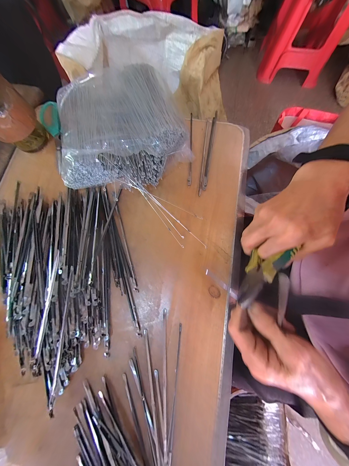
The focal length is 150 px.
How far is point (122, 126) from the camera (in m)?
0.25
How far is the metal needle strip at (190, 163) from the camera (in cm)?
30.2
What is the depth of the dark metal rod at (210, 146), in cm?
30.4
